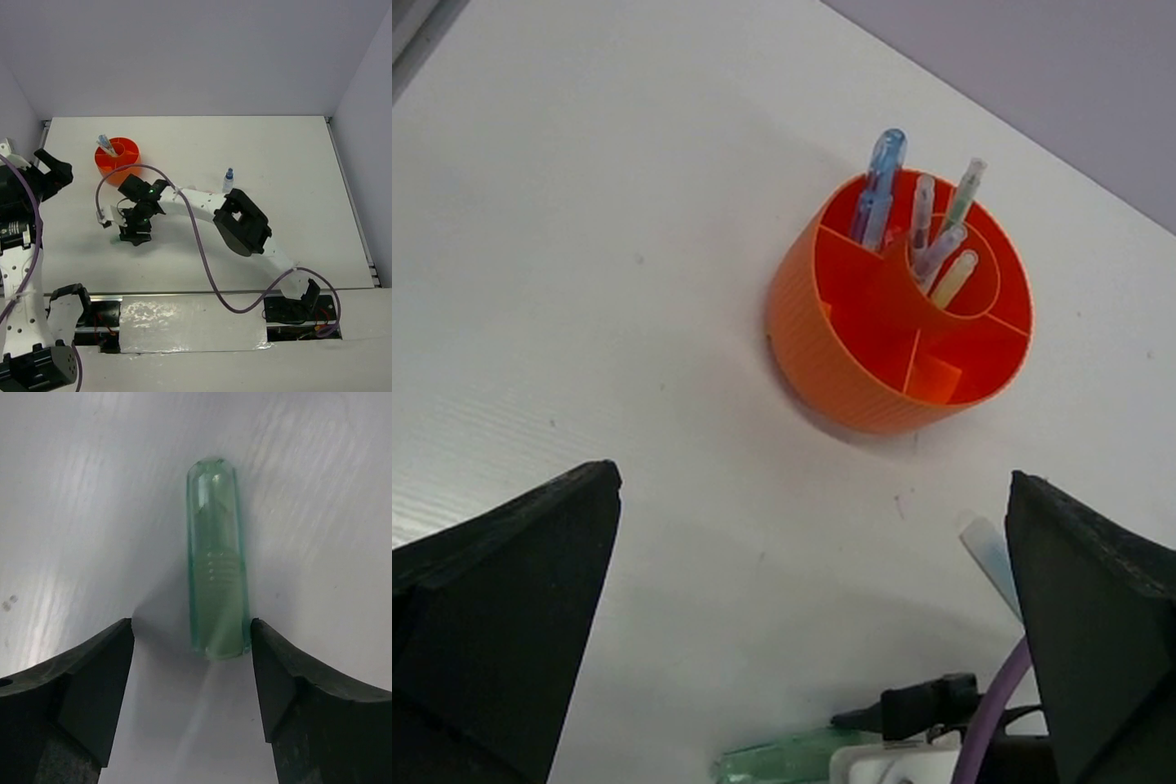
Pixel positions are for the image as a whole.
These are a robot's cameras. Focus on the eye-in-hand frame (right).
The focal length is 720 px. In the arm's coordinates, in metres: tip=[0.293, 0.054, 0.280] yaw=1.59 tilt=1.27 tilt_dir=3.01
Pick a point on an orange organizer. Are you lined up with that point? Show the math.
Orange organizer: pixel (819, 353)
Spot straight below the gripper: (603, 592)
Gap right in the image ≈ 0.089 m
Gap up in the image ≈ 0.126 m
Image right, in the arm's axes = (cos(yaw), sin(yaw)) = (cos(1.59), sin(1.59)) = (-0.019, 1.000)
Image up, in the arm's axes = (-sin(yaw), cos(yaw)) = (-1.000, -0.019)
Move = gap right × image right + gap up × image up = 0.089 × (-0.019, 1.000) + 0.126 × (-1.000, -0.019) = (-0.128, 0.087) m
Target = tip + move = (0.293, 0.054) + (-0.128, 0.087) = (0.165, 0.141) m
Length of the move = √((-0.128)² + 0.087²) = 0.155 m
Lined up (within 0.02 m)? 0.155 ≥ 0.02, so no
